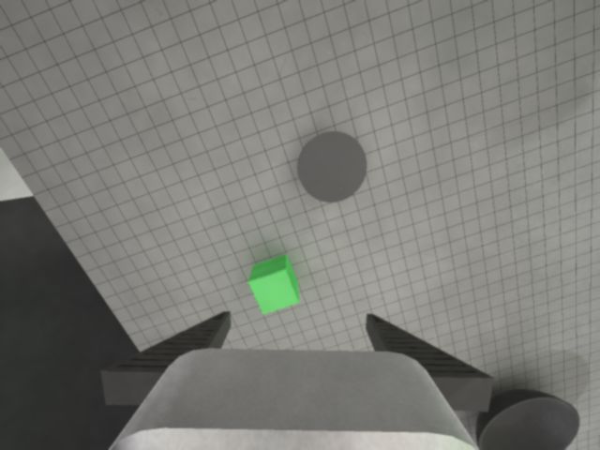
The range from the camera to point (x=275, y=295) is 18.0 cm.
The range from the camera to the bowl at (x=527, y=422) is 26.8 cm.
Looking through the camera, the cube at (x=274, y=284) is about 17.7 cm away.
In camera coordinates, the cap at (x=332, y=166) has a depth of 17.4 cm.
The scene depth at point (x=286, y=303) is 18.2 cm.
Measured from the camera, the farther of point (x=87, y=333) and point (x=103, y=61) is point (x=87, y=333).
distance from the cap at (x=332, y=166) to the cube at (x=274, y=284) is roughly 9.8 cm
As for point (x=553, y=303) and point (x=200, y=157), the farther away is point (x=553, y=303).
